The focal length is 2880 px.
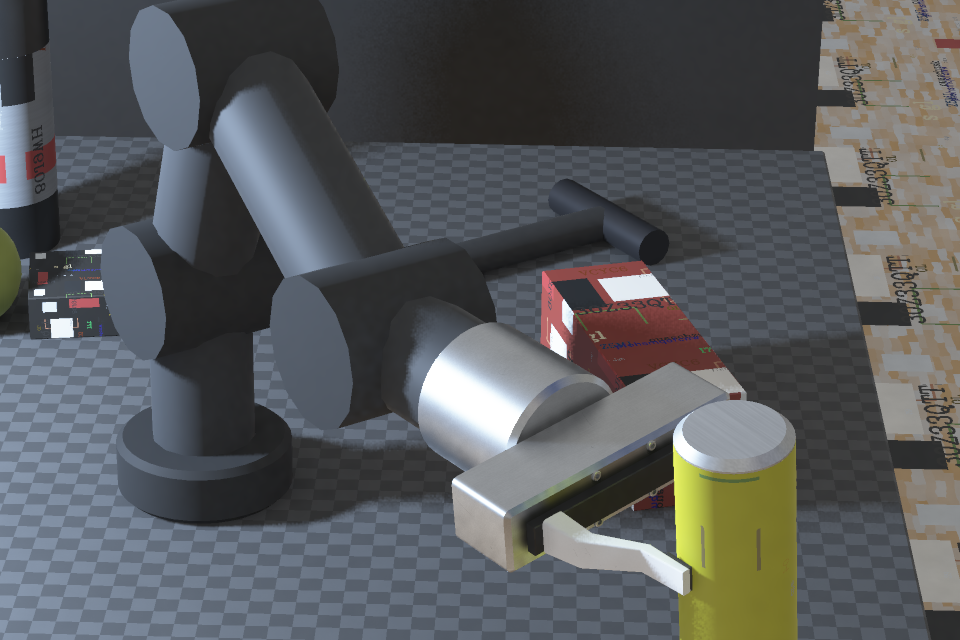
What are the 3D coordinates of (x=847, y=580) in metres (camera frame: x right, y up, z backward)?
(0.209, -0.148, -1.637)

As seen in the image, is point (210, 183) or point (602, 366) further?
point (602, 366)

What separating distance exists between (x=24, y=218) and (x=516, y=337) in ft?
2.363

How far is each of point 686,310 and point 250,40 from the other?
1.700ft

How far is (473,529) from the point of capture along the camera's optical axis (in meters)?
1.314

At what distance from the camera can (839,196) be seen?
13.482ft

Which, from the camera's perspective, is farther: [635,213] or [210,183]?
[635,213]

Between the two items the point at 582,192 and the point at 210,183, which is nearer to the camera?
the point at 210,183

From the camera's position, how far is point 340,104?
240.6 centimetres

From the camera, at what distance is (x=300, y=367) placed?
4.734 feet

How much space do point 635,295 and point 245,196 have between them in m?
0.377

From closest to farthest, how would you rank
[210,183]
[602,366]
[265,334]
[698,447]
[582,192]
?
[698,447] < [210,183] < [602,366] < [265,334] < [582,192]

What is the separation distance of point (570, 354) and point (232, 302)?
25.5cm

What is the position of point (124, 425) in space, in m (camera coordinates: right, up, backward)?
(-0.213, -0.063, -1.727)

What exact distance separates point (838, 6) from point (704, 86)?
2.515m

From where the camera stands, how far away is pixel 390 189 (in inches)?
84.41

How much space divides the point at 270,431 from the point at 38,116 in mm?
386

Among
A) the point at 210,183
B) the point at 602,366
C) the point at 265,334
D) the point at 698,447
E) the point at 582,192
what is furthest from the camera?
the point at 582,192

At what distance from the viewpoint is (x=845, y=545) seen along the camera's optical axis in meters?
1.673

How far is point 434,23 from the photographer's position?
237.3cm

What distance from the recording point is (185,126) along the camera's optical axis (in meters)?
1.543

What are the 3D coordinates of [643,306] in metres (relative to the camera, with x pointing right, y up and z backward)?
(0.102, 0.008, -1.797)

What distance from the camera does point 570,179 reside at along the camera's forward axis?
2101 mm
